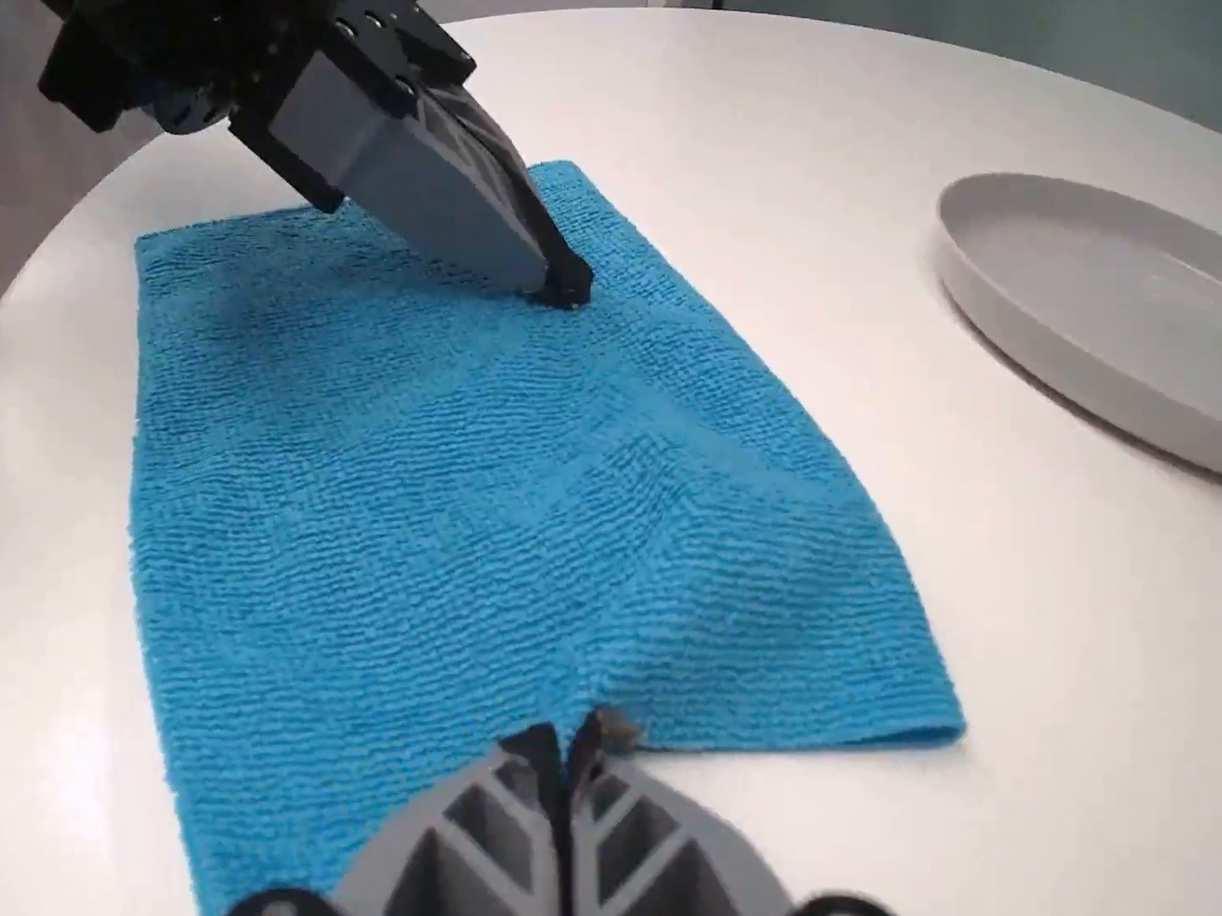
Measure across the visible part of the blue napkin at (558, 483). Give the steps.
Actual span ~ 14.8 cm
Endpoints: (135, 593), (810, 419)
Span in pixels = sqrt((810 - 135)**2 + (593 - 419)**2) = 697 px
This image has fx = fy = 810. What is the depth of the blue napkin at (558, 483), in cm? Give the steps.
Depth = focal length * actual span / span in pixels = 810 * 14.8 / 697 = 17.2 cm
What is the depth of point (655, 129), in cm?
35.8
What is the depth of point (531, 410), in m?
0.186
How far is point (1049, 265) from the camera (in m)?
0.295
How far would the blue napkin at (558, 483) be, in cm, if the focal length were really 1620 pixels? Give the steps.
Depth = focal length * actual span / span in pixels = 1620 * 14.8 / 697 = 34.4 cm
